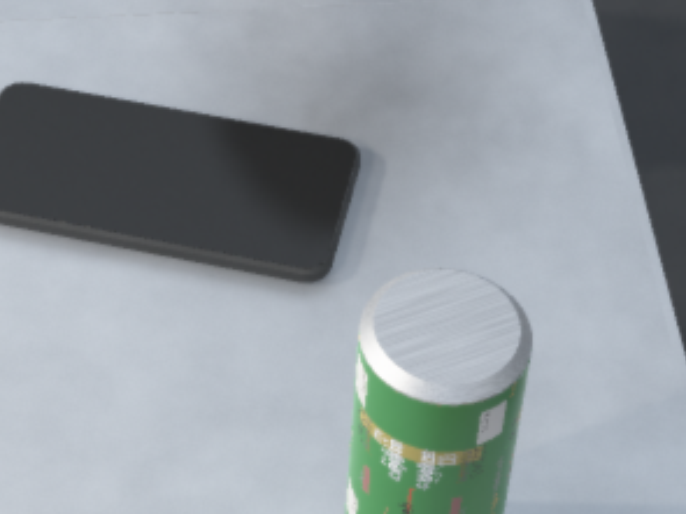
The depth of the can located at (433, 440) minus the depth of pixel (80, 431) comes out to -13.1 cm.
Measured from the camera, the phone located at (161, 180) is 87.1 cm away.
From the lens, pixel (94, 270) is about 85.0 cm away.
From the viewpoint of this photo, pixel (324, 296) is 84.6 cm away.
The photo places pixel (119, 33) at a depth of 93.8 cm.
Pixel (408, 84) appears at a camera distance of 92.4 cm.
